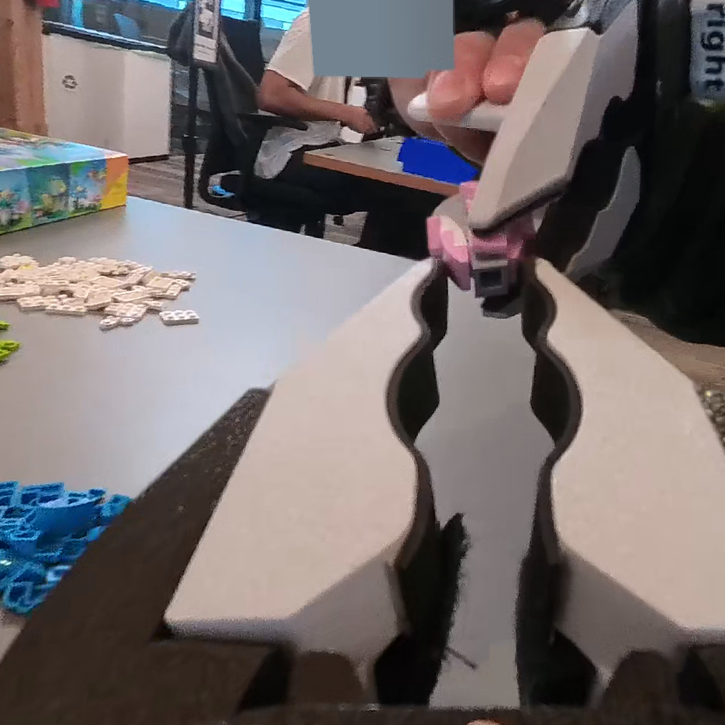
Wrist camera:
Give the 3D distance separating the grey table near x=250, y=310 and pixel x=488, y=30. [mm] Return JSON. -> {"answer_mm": 410}
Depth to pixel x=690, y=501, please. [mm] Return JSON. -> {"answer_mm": 72}
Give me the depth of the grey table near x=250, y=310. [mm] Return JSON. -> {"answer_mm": 559}
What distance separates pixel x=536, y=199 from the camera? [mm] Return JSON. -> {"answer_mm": 135}
